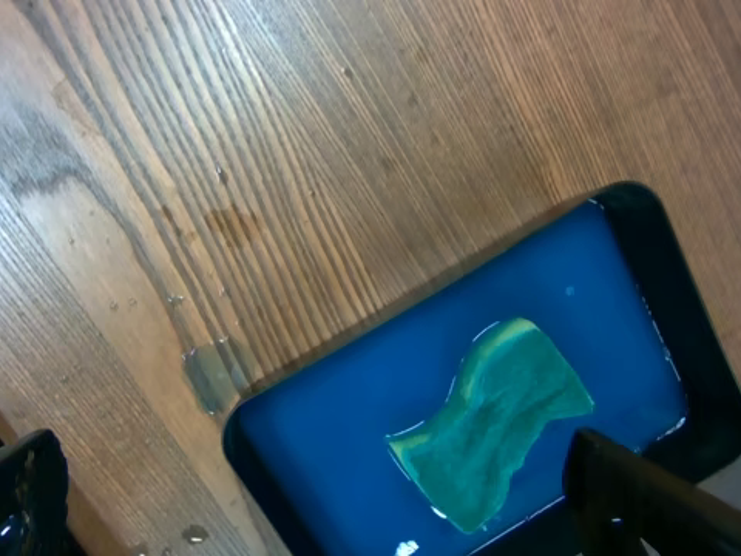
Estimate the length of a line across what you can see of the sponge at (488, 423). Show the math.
True size ≈ 11.0 cm
Edge pixels: (423, 493), (556, 351)
Apparent size = √((556 − 423)² + (493 − 351)²) = 195 px
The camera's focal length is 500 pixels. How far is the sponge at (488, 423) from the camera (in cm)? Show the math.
Depth = focal length × true size ÷ apparent size = 500 × 11.0 ÷ 195 = 28.2 cm
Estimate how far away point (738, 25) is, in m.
0.301
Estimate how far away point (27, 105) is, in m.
0.265
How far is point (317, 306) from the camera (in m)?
0.295
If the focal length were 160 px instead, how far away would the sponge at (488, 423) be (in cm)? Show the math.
Depth = focal length × true size ÷ apparent size = 160 × 11.0 ÷ 195 = 9.0 cm
